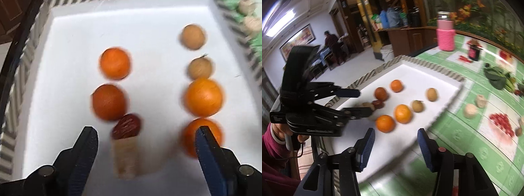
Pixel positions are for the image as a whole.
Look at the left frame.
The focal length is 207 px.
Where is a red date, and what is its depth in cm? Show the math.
Location: (127, 126)
Endpoints: (113, 129), (141, 124)
Size in pixels = √((141 - 113)² + (129 - 124)²) = 28 px
Physical size ≈ 2.2 cm
Depth = focal length · physical size / size in pixels = 207 · 2.2 / 28 = 16.3 cm
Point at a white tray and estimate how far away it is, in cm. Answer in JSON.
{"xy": [62, 45], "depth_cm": 22.7}
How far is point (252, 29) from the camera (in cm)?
22.8
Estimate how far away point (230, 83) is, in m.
0.198
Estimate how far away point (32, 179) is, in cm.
6.6
